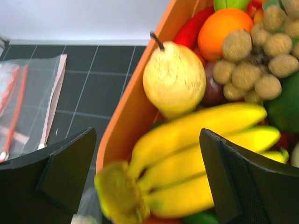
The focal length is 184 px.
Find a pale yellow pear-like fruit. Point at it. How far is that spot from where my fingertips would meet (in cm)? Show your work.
Where the fingertips would meet: at (146, 133), depth ~ 14.9 cm
Pale yellow pear-like fruit: at (174, 79), depth ~ 18.2 cm
Ahead = object depth - fingertip depth = 18.2 - 14.9 = 3.3 cm
Right of the fingertips ~ 2.7 cm
Down from the fingertips ~ -5.0 cm
Distance = sqrt(ahead**2 + right**2 + down**2) = sqrt(3.3**2 + 2.7**2 + (-5.0)**2) = 6.6 cm
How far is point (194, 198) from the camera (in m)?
0.205
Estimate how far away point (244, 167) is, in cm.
8.0
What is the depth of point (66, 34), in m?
0.501
